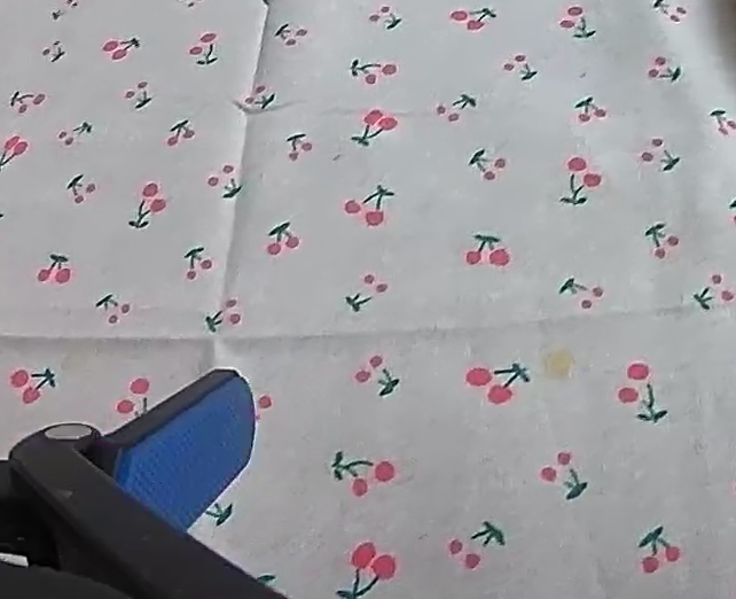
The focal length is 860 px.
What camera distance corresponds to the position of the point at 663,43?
0.300 m

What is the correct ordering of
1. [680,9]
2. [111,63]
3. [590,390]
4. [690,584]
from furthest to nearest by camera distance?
1. [111,63]
2. [680,9]
3. [590,390]
4. [690,584]

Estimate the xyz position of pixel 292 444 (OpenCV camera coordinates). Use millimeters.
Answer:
(-23, 42, 247)

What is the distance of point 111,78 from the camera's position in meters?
0.340

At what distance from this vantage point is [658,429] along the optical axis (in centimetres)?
23.0

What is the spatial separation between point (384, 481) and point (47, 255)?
0.150m

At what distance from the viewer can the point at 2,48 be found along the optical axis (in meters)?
0.364

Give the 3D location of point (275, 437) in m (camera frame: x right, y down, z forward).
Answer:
(-0.028, 0.041, 0.249)

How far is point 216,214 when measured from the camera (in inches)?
11.60

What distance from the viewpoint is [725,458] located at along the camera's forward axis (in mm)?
222

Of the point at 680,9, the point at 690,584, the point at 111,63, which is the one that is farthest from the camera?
the point at 111,63

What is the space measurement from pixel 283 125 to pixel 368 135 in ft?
0.108

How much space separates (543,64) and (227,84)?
12.3 centimetres

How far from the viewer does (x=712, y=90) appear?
28.7 centimetres

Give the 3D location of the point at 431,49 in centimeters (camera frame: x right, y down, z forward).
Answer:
(2.3, -9.6, 32.0)

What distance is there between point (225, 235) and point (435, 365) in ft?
0.287

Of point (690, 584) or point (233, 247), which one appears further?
point (233, 247)

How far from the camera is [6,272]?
0.296m

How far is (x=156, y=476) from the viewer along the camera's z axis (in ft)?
0.383

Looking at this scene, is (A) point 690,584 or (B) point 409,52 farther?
(B) point 409,52

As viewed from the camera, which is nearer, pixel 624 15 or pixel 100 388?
pixel 100 388

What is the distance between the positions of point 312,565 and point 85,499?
149 millimetres

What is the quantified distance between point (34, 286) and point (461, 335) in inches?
6.01
